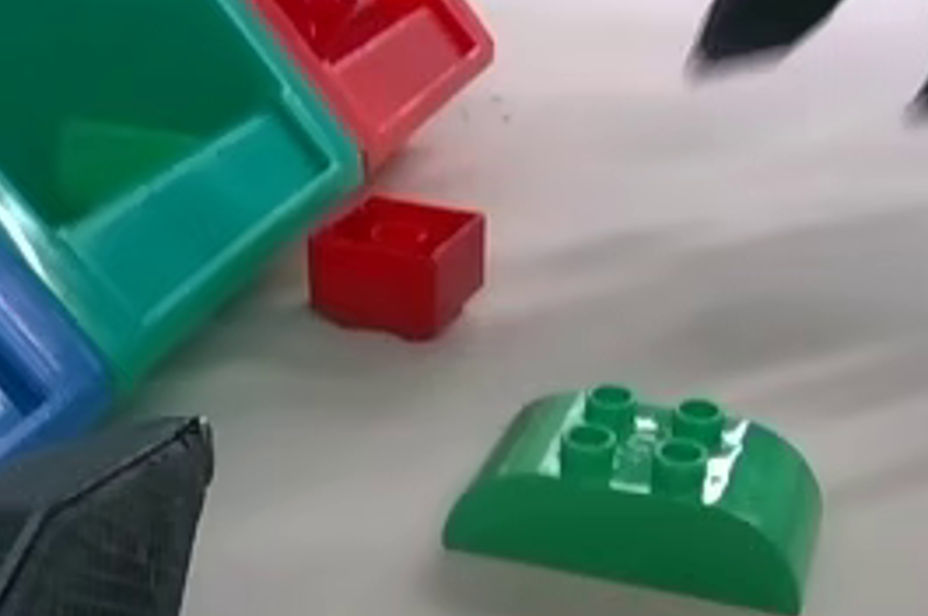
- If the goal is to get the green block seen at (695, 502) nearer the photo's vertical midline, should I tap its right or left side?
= right
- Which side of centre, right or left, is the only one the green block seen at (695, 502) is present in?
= right
